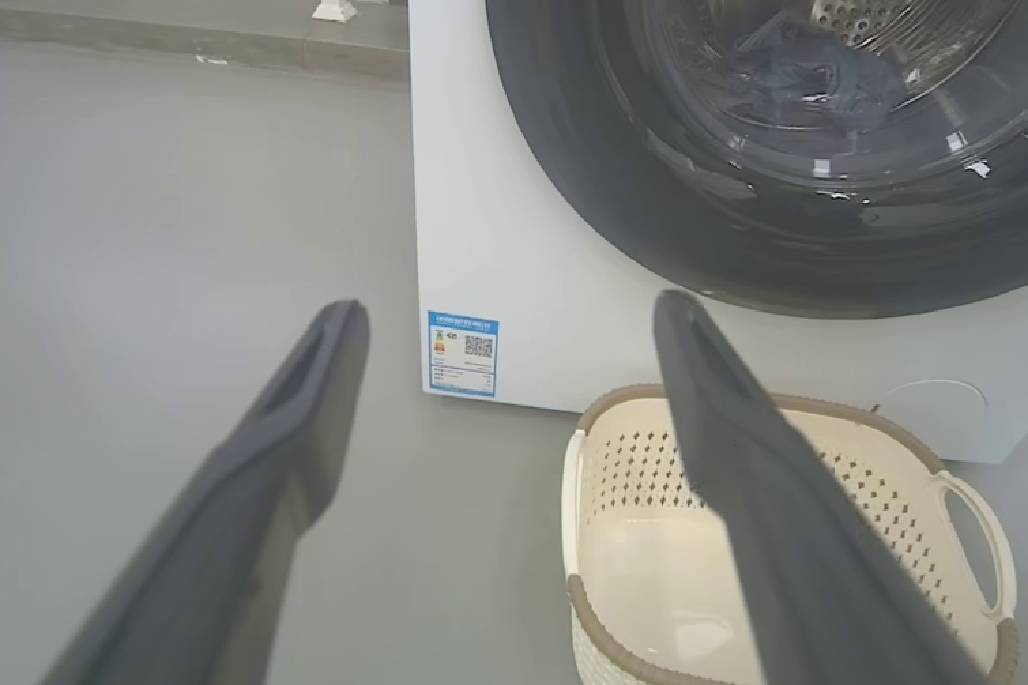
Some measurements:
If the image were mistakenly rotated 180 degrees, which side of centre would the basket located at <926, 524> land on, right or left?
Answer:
left
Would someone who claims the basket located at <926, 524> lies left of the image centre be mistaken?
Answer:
yes
